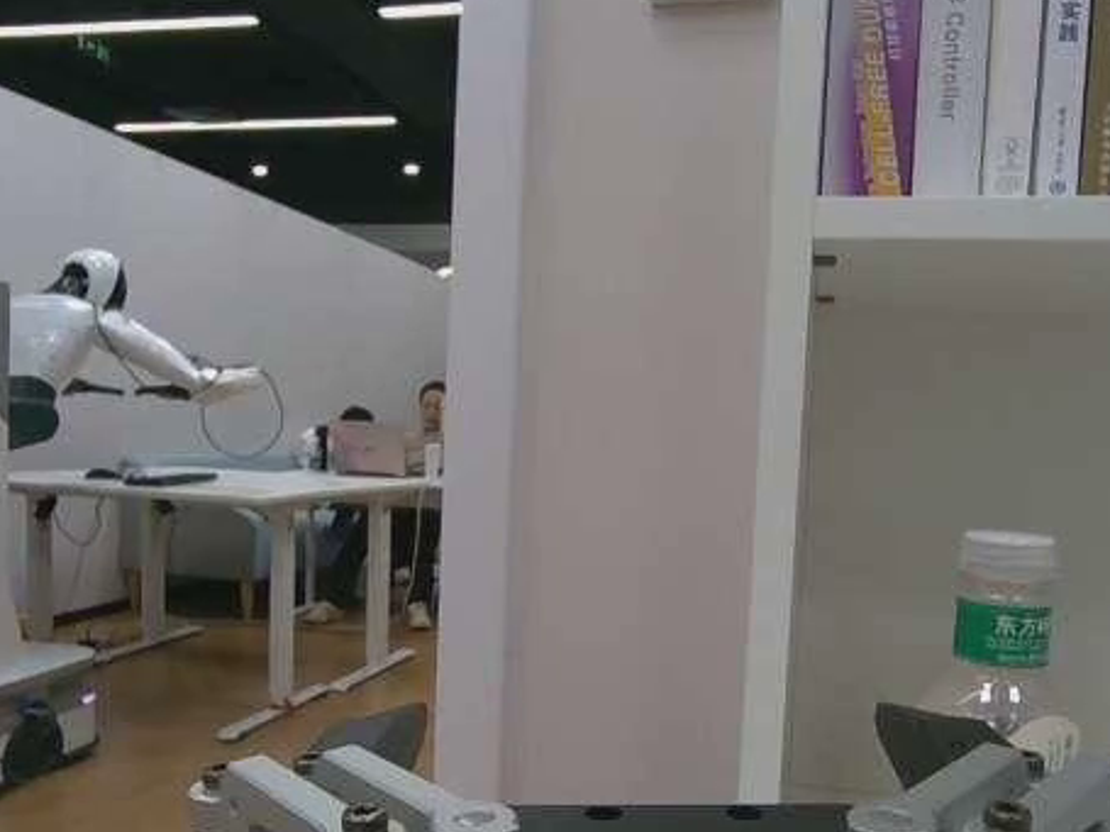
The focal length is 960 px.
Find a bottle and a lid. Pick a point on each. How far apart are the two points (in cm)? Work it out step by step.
Bottle: pixel (999, 681), depth ≈ 42.1 cm
Lid: pixel (999, 555), depth ≈ 41.9 cm
Gap in the image plane ≈ 5.6 cm
Depth gap = 42.1 - 41.9 = 0.2 cm
Total distance = sqrt(gap in the image plane^2 + depth gap^2) = sqrt(5.6^2 + 0.2^2) = 5.6 cm
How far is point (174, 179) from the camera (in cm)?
455.4
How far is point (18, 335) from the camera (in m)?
2.515
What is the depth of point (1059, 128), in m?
0.432
